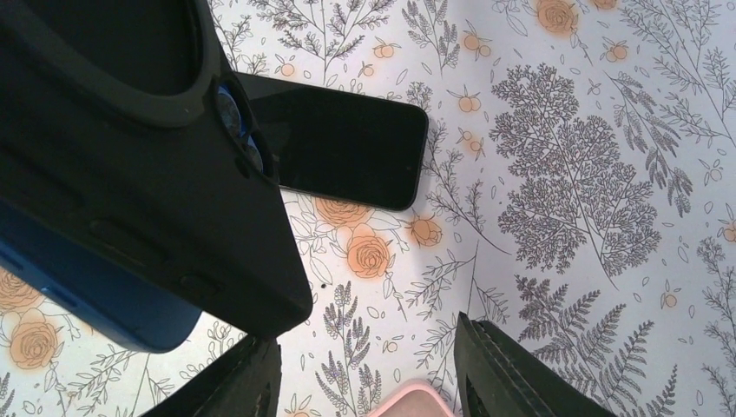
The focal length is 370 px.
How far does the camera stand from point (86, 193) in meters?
0.048

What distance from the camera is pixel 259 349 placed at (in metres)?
0.081

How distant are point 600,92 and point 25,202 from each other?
1.006ft

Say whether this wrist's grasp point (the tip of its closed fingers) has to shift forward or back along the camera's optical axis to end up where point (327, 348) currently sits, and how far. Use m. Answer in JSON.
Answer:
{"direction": "forward", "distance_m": 0.128}

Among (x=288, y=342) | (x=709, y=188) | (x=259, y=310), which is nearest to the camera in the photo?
(x=259, y=310)

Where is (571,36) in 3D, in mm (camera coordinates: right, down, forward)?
(146, -127, 266)

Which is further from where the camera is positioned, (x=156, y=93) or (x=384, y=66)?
(x=384, y=66)

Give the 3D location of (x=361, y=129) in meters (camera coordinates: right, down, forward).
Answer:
(-0.005, -0.053, 0.240)

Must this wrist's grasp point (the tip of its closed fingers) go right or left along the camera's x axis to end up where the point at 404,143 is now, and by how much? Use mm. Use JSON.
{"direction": "right", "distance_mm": 20}

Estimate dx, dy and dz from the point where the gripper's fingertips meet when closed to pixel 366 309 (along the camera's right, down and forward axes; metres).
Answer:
(-0.004, 0.026, 0.133)

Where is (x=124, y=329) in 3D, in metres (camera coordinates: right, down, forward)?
(-0.046, 0.022, 0.069)

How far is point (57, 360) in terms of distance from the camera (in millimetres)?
216

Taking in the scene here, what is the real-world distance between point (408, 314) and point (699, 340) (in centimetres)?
18.5

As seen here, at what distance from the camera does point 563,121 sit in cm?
25.4

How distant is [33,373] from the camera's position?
0.704 feet

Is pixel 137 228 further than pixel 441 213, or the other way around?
pixel 441 213

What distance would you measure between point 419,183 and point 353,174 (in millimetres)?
44

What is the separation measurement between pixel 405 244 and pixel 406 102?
0.096 metres

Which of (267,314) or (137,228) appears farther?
(267,314)

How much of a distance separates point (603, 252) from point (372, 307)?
15.4cm

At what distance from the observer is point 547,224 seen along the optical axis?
241mm

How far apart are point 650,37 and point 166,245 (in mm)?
343

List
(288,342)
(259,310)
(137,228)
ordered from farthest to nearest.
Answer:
(288,342) → (259,310) → (137,228)

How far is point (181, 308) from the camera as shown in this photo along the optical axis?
8.3 cm

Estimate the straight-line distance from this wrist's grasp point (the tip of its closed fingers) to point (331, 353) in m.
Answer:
0.139

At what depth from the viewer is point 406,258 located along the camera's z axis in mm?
234

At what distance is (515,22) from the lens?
0.874 ft
